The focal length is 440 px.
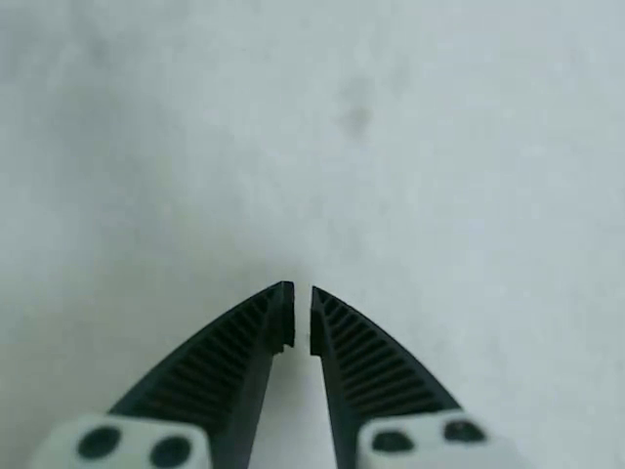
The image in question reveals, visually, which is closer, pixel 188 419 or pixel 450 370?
pixel 188 419

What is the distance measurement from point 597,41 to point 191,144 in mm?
139

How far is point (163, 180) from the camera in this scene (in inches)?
5.84

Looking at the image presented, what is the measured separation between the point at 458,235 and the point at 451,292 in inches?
0.73

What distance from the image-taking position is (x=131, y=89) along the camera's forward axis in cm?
15.1

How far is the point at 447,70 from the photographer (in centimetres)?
14.7

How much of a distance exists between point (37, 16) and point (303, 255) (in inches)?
4.84

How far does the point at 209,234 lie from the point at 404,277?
0.066 m

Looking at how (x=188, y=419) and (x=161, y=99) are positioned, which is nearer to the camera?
(x=188, y=419)

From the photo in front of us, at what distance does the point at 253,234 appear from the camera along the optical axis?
5.76 inches

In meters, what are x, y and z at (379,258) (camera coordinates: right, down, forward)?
(0.019, 0.008, 0.145)

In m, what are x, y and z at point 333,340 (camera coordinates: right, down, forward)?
(0.003, 0.026, 0.107)

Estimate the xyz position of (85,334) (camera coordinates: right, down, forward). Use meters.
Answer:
(-0.077, 0.033, 0.144)

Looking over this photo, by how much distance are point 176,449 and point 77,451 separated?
15mm

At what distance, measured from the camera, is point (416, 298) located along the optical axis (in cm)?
14.3

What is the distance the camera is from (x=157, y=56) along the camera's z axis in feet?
0.497

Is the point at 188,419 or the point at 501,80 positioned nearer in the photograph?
the point at 188,419

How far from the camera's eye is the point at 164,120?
0.150 metres

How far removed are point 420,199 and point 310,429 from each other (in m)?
0.083

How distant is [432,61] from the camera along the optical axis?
0.148 meters

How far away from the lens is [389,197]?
0.146 metres
